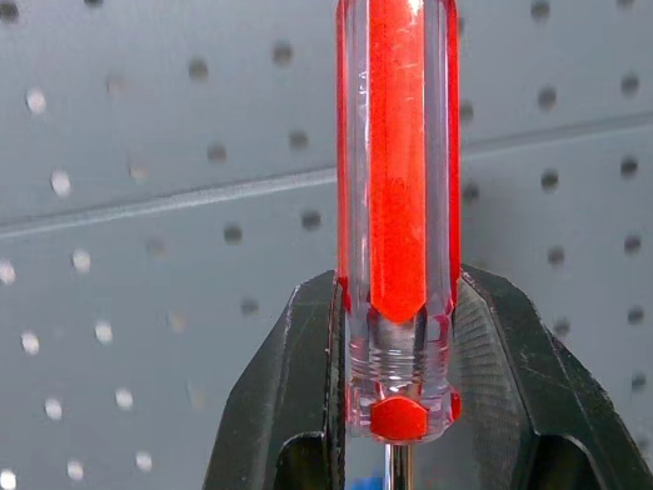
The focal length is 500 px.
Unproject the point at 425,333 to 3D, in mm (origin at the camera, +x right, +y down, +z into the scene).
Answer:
(18, 16, 89)

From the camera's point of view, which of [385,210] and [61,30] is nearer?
[385,210]

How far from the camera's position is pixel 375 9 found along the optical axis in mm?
84

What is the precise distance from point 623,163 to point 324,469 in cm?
14.8

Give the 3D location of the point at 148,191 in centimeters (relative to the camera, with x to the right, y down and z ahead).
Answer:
(-5.7, -1.7, 16.0)

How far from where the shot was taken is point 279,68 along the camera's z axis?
0.496 ft

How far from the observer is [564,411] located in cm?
6.1

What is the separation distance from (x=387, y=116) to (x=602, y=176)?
10.9 centimetres

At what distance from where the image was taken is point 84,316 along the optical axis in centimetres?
16.9

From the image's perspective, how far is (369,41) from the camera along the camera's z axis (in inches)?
3.36

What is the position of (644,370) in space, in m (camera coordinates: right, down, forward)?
(0.117, 0.047, 0.174)

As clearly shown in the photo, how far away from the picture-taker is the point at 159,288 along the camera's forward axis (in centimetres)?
16.7

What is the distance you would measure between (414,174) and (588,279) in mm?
113

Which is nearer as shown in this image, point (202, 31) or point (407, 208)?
point (407, 208)

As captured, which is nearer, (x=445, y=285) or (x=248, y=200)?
(x=445, y=285)

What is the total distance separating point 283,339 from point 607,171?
13.4 centimetres

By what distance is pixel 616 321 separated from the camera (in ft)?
0.56

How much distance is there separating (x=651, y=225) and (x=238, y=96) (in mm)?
144

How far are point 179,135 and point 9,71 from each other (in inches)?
2.13

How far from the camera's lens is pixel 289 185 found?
160 mm

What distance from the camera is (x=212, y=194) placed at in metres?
0.16
